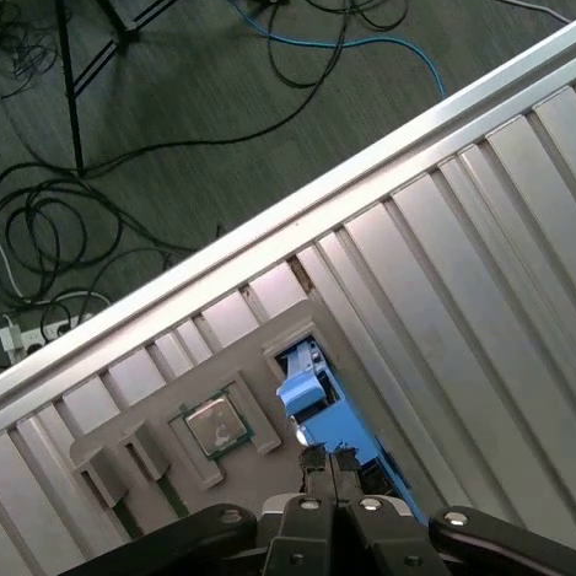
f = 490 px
Input: With the gripper opened to 0.8 in, will the processor chip at 216,425 fit between the fingers?
Output: nope
Input: Find the depth of the processor chip at 216,425.
Output: 13.0 in
